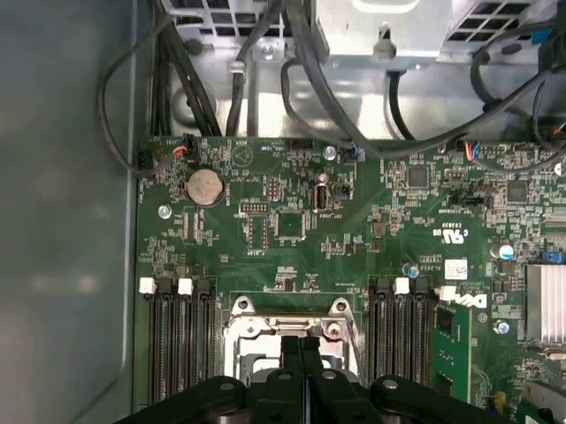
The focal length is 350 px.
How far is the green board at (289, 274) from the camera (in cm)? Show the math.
Real span ≈ 22.4 cm
Edge pixels: (136, 272), (523, 279)
Span in the image = √((523 - 136)² + (279 - 272)²) = 387 px
Distance = focal length · real span / span in the image = 350 · 22.4 / 387 = 20.3 cm
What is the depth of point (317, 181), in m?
0.196
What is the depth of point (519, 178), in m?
0.203
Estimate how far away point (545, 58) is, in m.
0.158
